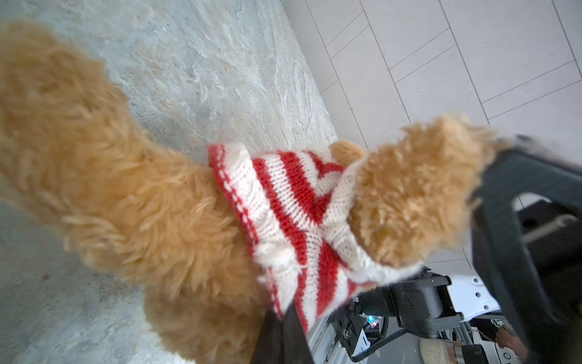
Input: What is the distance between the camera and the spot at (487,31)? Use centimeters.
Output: Looks like 43.3cm.
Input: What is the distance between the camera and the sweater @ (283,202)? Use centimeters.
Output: Looks like 8.6cm.
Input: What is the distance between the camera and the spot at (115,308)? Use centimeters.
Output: Looks like 16.7cm.
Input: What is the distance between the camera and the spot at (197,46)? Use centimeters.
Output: Looks like 31.4cm.
